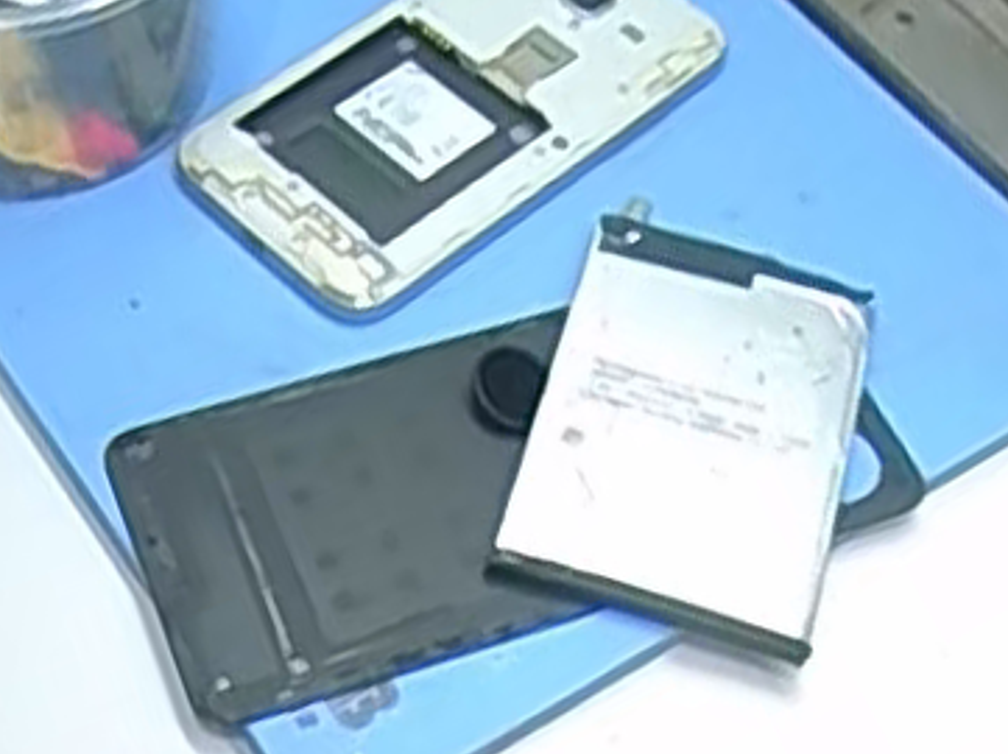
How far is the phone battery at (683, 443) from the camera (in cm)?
36.0
